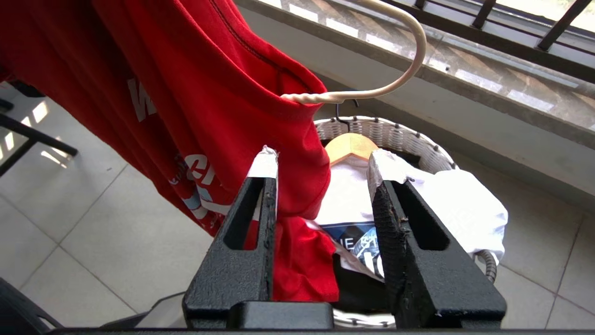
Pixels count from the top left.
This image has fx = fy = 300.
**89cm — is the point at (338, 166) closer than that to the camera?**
Yep.

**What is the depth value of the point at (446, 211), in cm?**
Approximately 48.8cm.

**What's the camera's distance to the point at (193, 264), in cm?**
Approximately 86.7cm.

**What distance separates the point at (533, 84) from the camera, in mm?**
Approximately 636mm.

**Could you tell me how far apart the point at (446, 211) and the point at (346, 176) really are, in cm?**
Approximately 17.7cm.

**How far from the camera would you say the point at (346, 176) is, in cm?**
Approximately 54.9cm.

